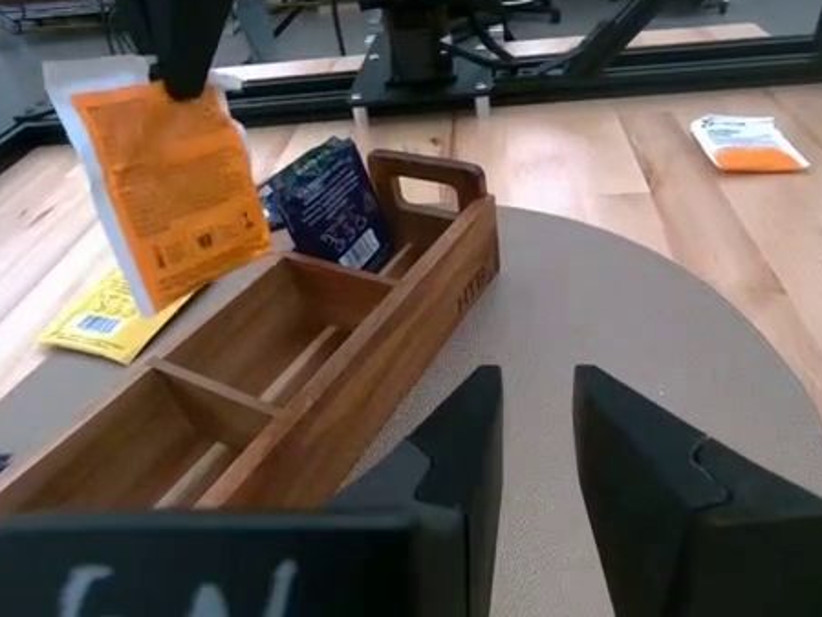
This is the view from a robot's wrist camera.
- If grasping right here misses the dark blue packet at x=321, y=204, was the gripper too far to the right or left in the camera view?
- Right
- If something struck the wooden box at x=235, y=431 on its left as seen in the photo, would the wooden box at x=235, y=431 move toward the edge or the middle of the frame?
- The middle
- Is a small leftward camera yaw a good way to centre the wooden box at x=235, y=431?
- Yes
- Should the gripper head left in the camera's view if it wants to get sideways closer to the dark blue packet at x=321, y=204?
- Yes
